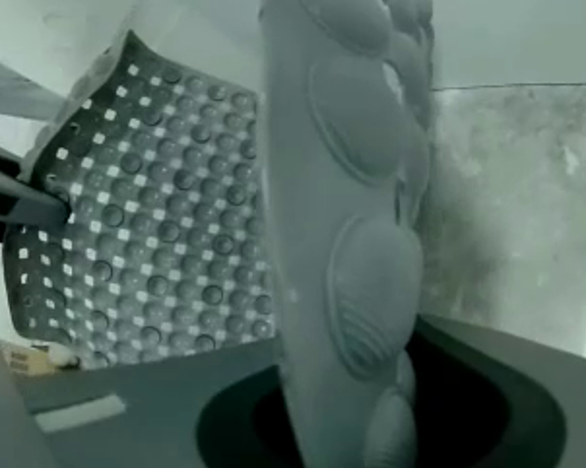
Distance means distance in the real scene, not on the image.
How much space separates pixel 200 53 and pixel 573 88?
451mm

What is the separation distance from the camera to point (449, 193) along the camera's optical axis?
24.4cm

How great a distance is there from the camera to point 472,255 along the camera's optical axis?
222 millimetres

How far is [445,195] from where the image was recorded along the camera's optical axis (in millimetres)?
247

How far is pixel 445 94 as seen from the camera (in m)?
0.26

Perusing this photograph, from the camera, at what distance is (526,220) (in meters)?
0.19

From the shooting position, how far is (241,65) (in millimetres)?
373

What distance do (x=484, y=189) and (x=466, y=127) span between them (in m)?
0.07

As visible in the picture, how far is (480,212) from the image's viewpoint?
22.1 centimetres

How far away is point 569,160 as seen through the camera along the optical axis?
16.8 cm

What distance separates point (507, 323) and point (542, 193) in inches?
4.52

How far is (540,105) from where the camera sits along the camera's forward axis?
187 mm

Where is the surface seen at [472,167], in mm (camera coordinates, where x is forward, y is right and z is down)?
(231, 163, -58)

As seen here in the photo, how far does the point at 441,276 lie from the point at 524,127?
6.38 inches

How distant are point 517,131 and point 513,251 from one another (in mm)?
114

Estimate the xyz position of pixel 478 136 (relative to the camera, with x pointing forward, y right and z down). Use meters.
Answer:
(0.229, 0.173, -0.090)

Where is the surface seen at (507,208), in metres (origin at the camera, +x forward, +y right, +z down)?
(0.204, 0.179, -0.015)
